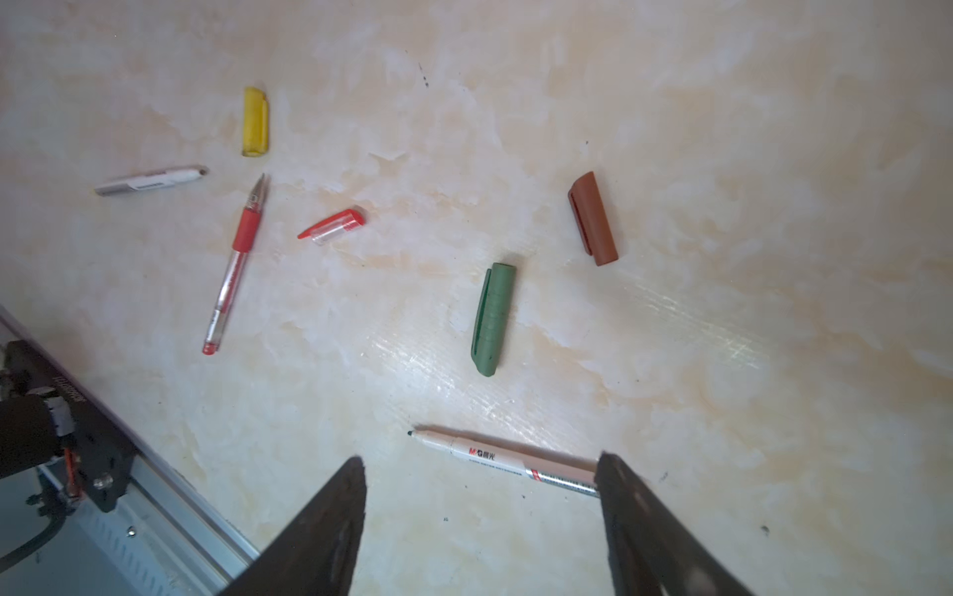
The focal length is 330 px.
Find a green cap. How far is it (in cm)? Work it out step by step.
Position in the image: (493, 319)
Edges: (480, 373), (503, 263)
Size in the image = √((503 − 480)² + (373 − 263)²) = 112 px
Real size ≈ 5.8 cm
Depth = focal length × real size / size in the image = 330 × 5.8 / 112 = 17.1 cm
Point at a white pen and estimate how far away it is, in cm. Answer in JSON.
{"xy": [505, 457], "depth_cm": 18.7}
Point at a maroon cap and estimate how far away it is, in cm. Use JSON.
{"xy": [592, 218], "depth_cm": 16.5}
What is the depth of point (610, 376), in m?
0.174
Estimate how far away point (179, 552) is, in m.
0.291
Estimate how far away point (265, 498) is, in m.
0.256
